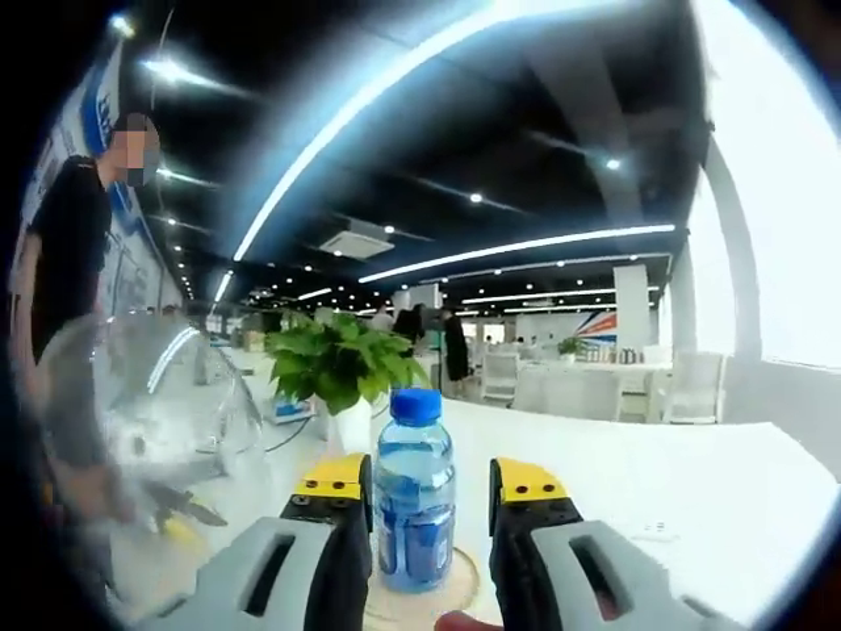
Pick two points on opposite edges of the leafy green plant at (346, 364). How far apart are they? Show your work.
True span ≈ 20.6 cm
Endpoints: (346, 314), (346, 408)
Apparent span = 408 − 314 = 94 px
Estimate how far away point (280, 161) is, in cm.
228.3
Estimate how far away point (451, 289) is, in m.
5.31
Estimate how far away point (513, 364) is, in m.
2.87
